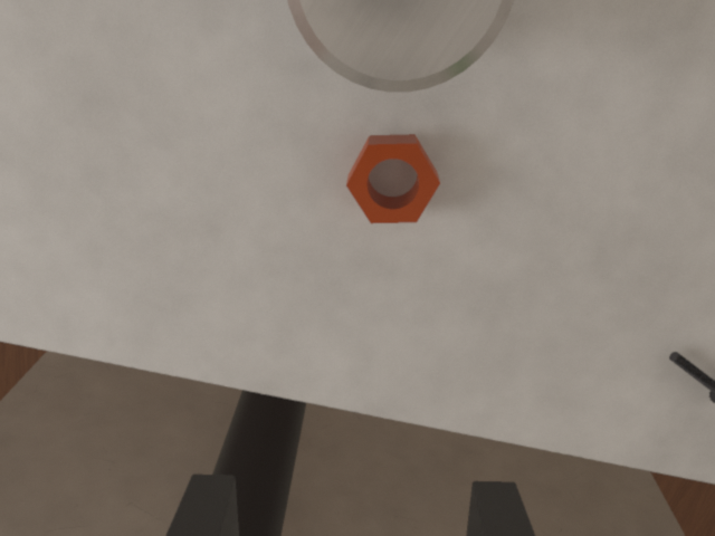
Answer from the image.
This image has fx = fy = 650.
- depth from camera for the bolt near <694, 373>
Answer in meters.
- 0.353 meters
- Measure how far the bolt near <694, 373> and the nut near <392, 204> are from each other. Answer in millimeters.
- 190 millimeters
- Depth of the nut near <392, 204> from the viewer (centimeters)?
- 31.8 centimeters
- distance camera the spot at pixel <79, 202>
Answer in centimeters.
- 33.8 centimeters
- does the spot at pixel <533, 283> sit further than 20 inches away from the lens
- nope
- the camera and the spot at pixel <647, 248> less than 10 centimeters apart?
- nope
